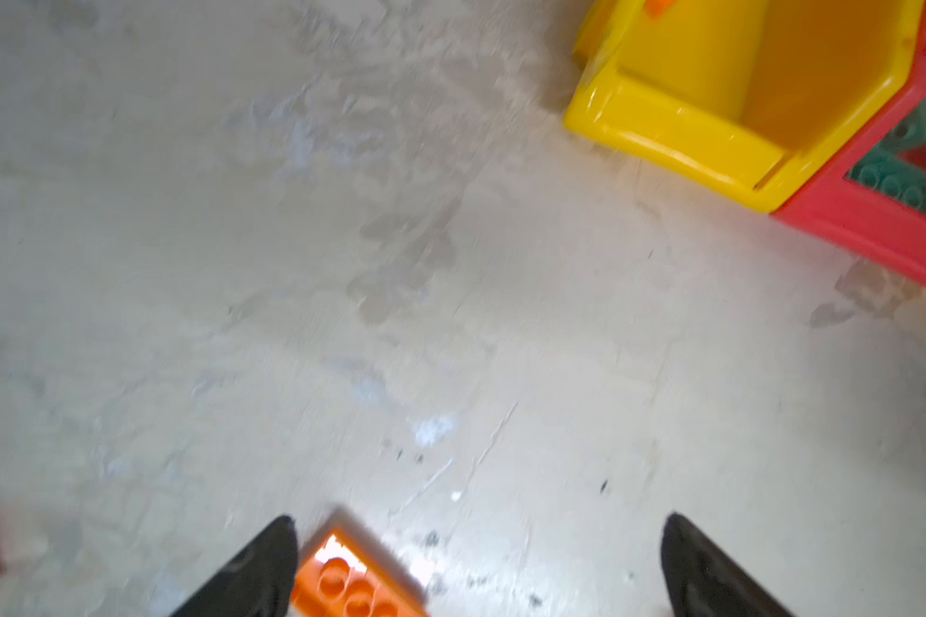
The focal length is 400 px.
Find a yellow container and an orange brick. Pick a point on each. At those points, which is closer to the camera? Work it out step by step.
Yellow container: at (734, 89), depth ~ 23.5 cm
Orange brick: at (352, 601), depth ~ 18.3 cm
Depths: 18.3 < 23.5
Answer: orange brick
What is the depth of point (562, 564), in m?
0.21
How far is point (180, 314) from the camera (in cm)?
18.3
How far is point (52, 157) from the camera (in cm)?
17.7
